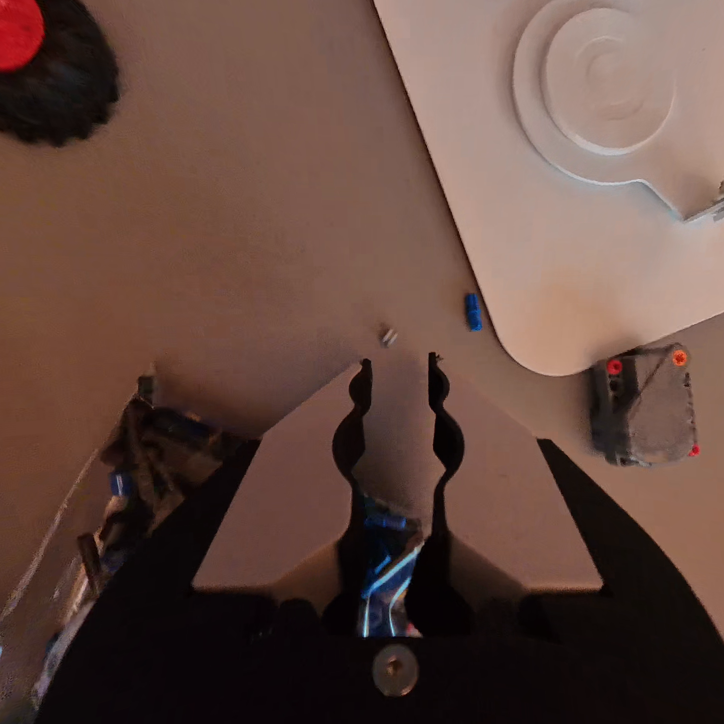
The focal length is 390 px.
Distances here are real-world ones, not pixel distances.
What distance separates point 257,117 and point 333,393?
0.133 meters

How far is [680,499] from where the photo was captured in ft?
0.547

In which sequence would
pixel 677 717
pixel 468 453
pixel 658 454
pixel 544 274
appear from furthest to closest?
pixel 544 274, pixel 658 454, pixel 468 453, pixel 677 717

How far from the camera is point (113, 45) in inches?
7.08

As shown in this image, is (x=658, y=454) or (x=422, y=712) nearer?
(x=422, y=712)

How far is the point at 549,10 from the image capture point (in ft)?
0.586

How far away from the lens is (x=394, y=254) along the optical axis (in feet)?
0.576

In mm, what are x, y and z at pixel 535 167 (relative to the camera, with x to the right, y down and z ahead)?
(79, -86, 178)

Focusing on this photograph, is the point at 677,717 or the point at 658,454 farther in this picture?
the point at 658,454

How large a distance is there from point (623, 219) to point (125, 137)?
0.216 meters

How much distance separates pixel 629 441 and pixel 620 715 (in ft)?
0.440

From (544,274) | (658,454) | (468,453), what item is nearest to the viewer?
(468,453)

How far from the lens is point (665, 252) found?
0.576 ft

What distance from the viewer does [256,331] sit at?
171 millimetres

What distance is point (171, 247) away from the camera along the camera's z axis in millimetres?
173

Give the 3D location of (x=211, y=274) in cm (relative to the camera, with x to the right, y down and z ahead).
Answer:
(-6.0, -3.4, 17.2)

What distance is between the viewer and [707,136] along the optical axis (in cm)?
18.0

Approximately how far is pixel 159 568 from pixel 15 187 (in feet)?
0.580

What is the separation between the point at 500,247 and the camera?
0.571 feet

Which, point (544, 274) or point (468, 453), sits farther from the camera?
point (544, 274)

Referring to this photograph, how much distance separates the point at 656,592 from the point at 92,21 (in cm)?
23.8

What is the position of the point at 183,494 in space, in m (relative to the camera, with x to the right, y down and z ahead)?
(-0.063, 0.049, 0.143)

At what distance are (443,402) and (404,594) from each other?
0.291 feet
